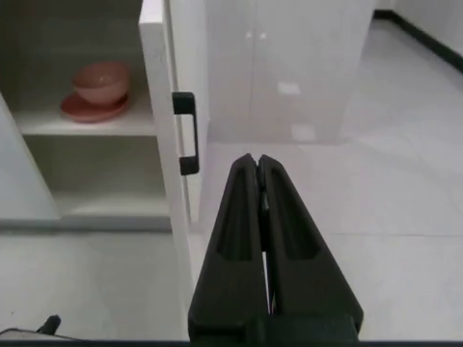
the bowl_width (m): 0.146
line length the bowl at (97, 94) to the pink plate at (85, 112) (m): 0.061
